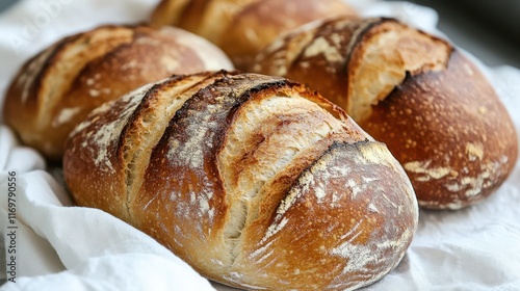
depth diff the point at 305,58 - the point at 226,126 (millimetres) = 126
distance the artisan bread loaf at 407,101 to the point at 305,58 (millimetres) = 90
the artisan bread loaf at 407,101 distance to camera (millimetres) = 790
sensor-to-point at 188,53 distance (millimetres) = 874
